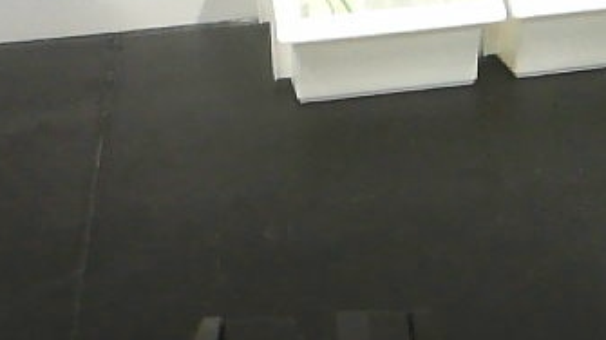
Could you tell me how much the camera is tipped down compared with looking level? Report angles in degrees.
28°

